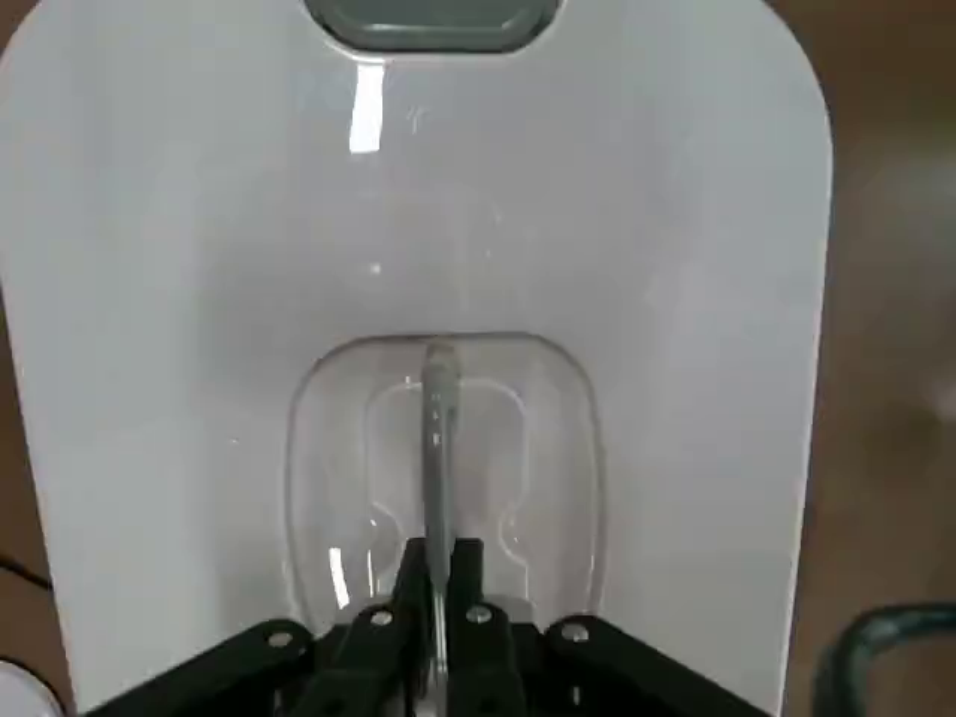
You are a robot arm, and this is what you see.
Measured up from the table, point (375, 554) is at 28cm.
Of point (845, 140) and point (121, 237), point (845, 140) is lower.
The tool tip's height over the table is 30cm.
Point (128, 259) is 27cm above the table.
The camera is 44cm above the table.
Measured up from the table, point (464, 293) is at 28cm.
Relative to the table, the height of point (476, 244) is 28cm.
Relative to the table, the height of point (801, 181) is 29cm.
